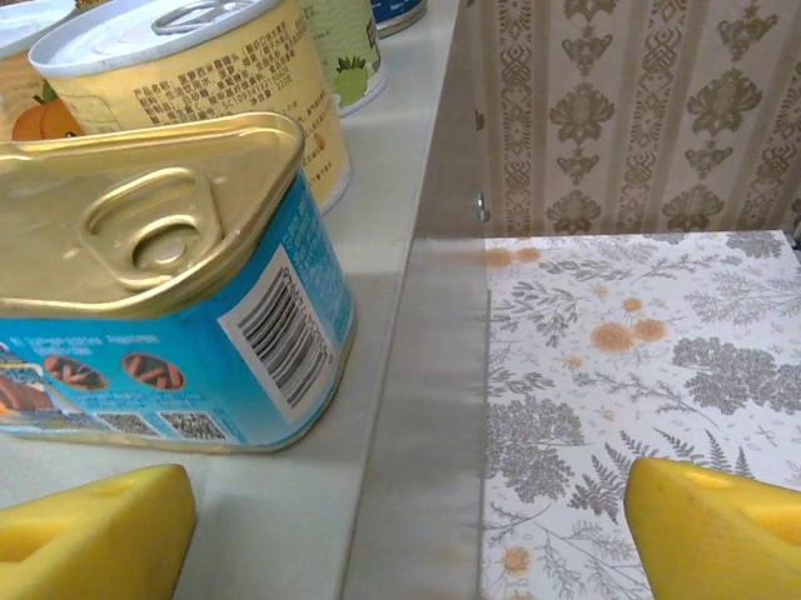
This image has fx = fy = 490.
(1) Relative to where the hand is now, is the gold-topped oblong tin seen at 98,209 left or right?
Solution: left
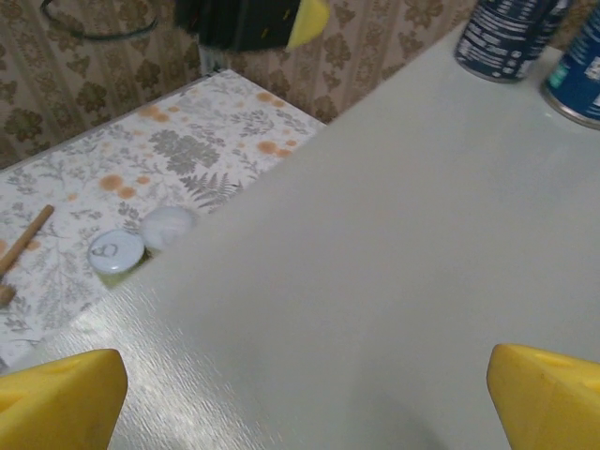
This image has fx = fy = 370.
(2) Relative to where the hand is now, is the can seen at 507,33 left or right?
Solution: right
